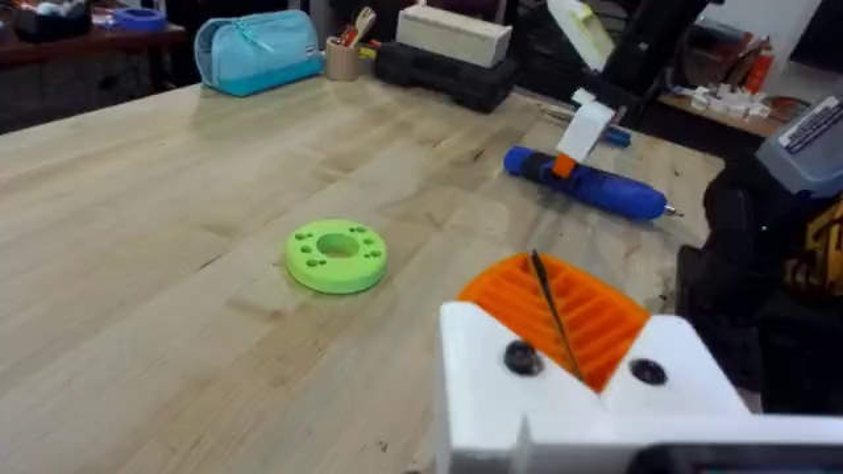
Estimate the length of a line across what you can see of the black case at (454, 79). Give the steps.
Actual size ≈ 24.4 cm
Endpoints: (374, 68), (512, 88)
Apparent size = √((512 - 374)² + (88 - 68)²) = 139 px
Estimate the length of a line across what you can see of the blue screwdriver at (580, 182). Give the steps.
Actual size ≈ 24.3 cm
Endpoints: (505, 157), (681, 215)
Apparent size = √((681 - 505)² + (215 - 157)²) = 185 px
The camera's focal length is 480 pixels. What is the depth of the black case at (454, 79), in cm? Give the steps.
Depth = focal length · actual size / apparent size = 480 · 24.4 / 139 = 84.3 cm
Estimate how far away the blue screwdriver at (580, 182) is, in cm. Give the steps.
Depth = focal length · actual size / apparent size = 480 · 24.3 / 185 = 63.0 cm
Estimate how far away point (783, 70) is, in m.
1.824
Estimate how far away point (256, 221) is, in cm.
46.0
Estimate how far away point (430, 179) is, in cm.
58.3
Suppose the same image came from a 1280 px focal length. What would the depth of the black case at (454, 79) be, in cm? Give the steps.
Depth = focal length · actual size / apparent size = 1280 · 24.4 / 139 = 224.7 cm
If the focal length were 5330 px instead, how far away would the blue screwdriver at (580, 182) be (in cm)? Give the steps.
Depth = focal length · actual size / apparent size = 5330 · 24.3 / 185 = 700.1 cm
